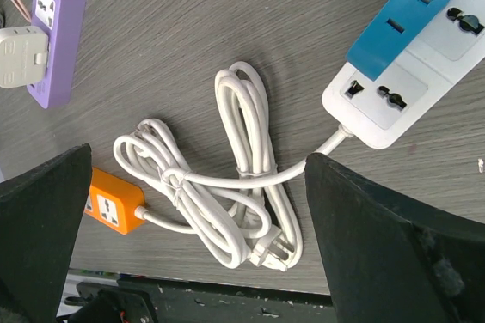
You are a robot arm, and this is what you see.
- Would it be accurate to say the purple power strip @ <56, 14> is farther from the camera than the white power strip @ <377, 107>?
Options: no | yes
- yes
- After a horizontal flip of the picture, which one should I tell a viewer is the leftmost, the white power strip @ <377, 107> or the purple power strip @ <56, 14>?
Options: the purple power strip | the white power strip
- the white power strip
- If this photo were converted to a disparity image with closer points shown lighter, which would be lighter, the white power strip @ <377, 107> or the purple power strip @ <56, 14>?
Options: the purple power strip | the white power strip
- the white power strip
- After a horizontal flip of the image, would the white power strip @ <377, 107> sit on the left side of the purple power strip @ <56, 14>?
Options: no | yes
- yes
